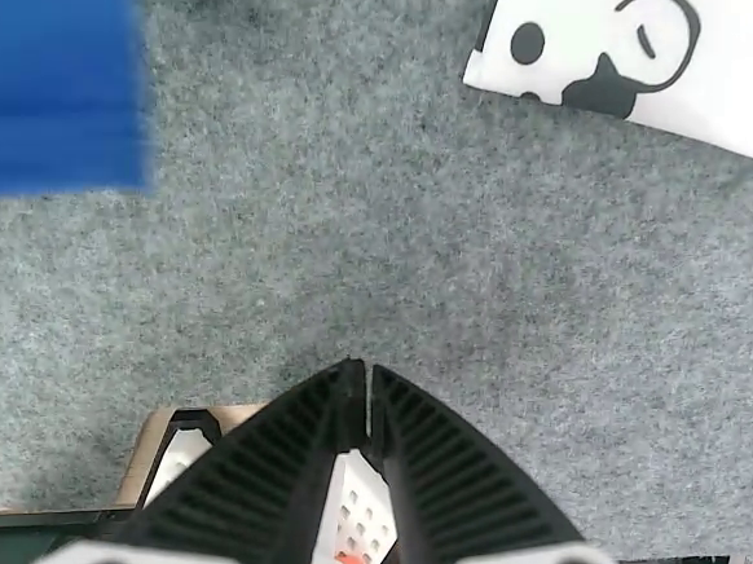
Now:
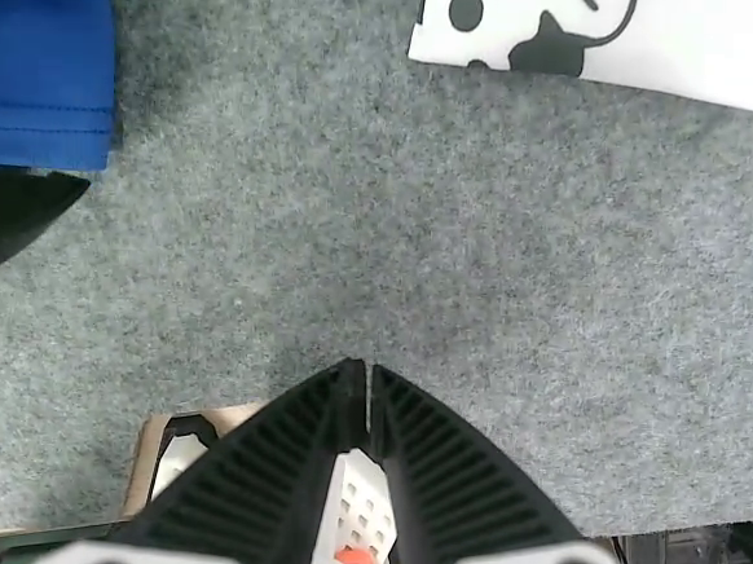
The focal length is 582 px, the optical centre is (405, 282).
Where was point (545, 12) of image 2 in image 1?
[603, 54]
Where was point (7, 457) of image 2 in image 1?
[2, 436]
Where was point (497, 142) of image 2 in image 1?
[536, 172]
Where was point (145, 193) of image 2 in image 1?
[181, 186]
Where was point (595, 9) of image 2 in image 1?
[652, 57]
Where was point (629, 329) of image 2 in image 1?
[639, 363]
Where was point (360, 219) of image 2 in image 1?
[393, 232]
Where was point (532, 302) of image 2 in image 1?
[550, 328]
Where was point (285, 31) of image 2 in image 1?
[342, 42]
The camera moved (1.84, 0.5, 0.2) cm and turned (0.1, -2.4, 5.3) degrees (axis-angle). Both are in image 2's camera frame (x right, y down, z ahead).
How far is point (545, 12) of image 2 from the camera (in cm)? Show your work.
Match in image 1: (603, 54)
Lens distortion: small
Without the rotation = (603, 54) rotated by (-0.1, 2.4, -5.3) degrees = (608, 33)
Disparity in x = 608 - 545 = 63 px
Pixels from centre = 608 - 405 = 203 px
Depth = (focal length * move right - pixels from centre * move ahead) / disparity = (582 * 1.84 - 203 * 0.2) / 63 = (1070.88 - 40.6) / 63 = 1030.28 / 63 = 16.4 cm
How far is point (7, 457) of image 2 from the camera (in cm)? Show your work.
Match in image 1: (2, 436)
Lens distortion: small
Without the rotation = (2, 436) rotated by (-0.1, 2.4, -5.3) degrees = (52, 467)
Disparity in x = 52 - 7 = 45 px
Pixels from centre = 52 - 405 = -353 px
Depth = (focal length * move right - pixels from centre * move ahead) / disparity = (582 * 1.84 - (-353) * 0.2) / 45 = (1070.88 - (-70.6)) / 45 = 1141.48 / 45 = 25.4 cm
